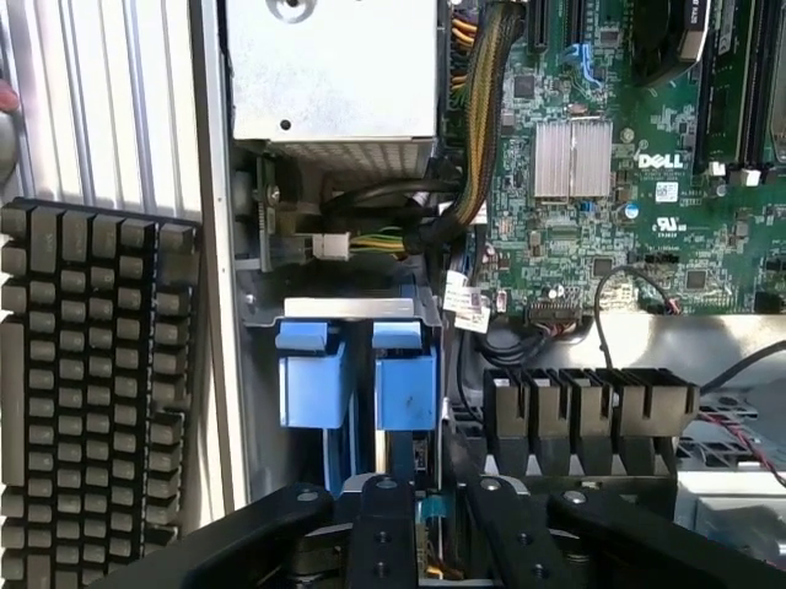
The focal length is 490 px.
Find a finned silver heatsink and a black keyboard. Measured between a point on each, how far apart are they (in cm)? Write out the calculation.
Finned silver heatsink: pixel (571, 158), depth ≈ 28.0 cm
Black keyboard: pixel (96, 330), depth ≈ 30.0 cm
Gap across the image ≈ 30.7 cm
Depth gap = 30.0 - 28.0 = 2.0 cm
Straight-line distance = sqrt(gap across the image^2 + depth gap^2) = sqrt(30.7^2 + 2.0^2) = 30.8 cm
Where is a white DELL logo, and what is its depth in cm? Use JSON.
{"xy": [661, 162], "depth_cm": 28.6}
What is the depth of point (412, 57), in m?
0.143
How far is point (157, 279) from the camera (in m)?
0.300
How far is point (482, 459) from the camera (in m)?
0.236
